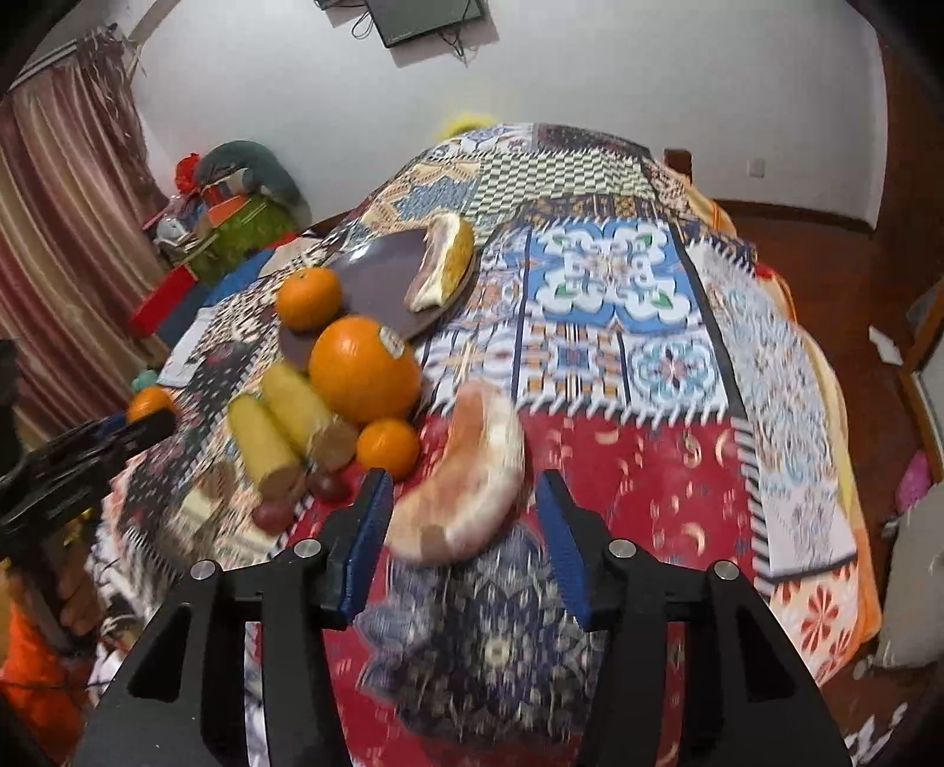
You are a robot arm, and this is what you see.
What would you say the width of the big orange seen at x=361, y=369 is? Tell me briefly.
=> 2.6 in, roughly.
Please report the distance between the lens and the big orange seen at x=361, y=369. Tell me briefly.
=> 7.3 in.
